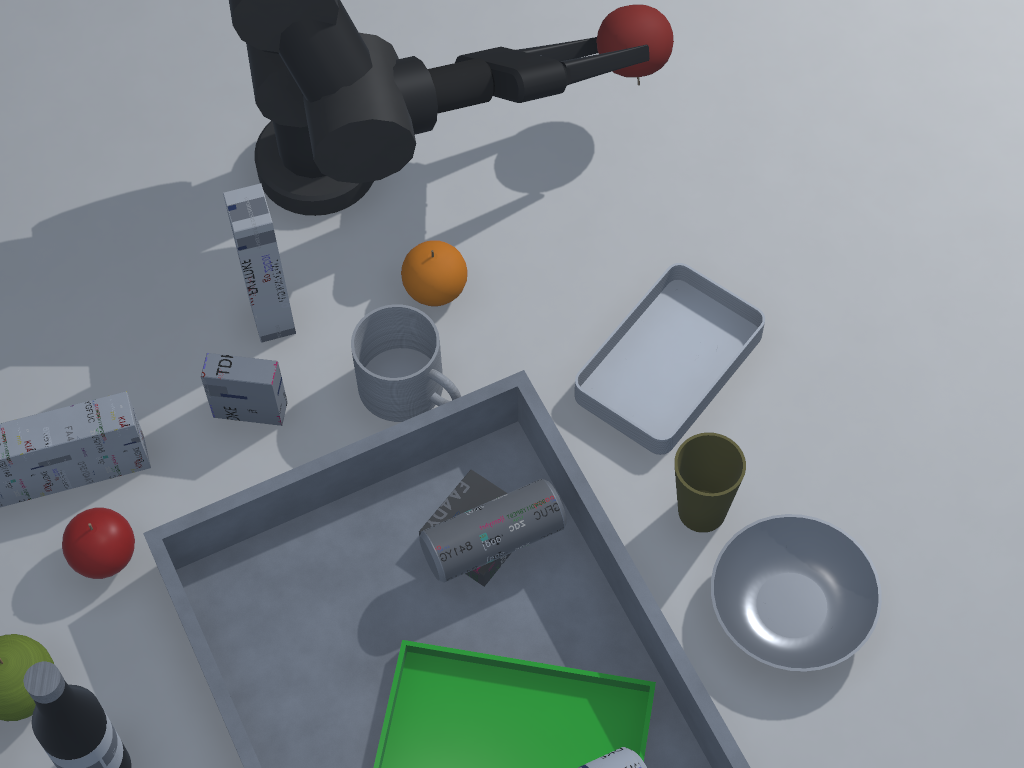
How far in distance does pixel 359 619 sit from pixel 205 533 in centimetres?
16.9

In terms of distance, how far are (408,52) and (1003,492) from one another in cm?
82.7

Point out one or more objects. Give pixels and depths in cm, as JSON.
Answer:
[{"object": "cup", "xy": [707, 474], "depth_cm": 185.6}, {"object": "bowl", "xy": [796, 592], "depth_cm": 182.4}]

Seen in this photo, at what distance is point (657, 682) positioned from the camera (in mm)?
1782

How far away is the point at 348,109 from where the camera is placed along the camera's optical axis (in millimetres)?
1810

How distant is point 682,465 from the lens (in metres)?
1.819

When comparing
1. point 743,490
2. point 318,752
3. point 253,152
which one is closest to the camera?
point 318,752

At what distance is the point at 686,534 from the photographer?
186.1cm

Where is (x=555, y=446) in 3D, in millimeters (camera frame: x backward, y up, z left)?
(-1826, -60, -42)

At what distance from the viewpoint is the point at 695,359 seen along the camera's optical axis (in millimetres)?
1956

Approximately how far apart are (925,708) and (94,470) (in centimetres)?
83.5

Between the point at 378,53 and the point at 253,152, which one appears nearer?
the point at 378,53

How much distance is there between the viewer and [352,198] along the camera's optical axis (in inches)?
80.57

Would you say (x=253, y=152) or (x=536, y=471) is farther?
(x=253, y=152)

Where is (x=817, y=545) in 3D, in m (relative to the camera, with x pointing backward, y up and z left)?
(-1.834, -0.156, -0.296)

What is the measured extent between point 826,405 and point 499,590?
0.390 metres

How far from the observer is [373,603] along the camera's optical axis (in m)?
1.825

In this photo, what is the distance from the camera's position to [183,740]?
69.39 inches
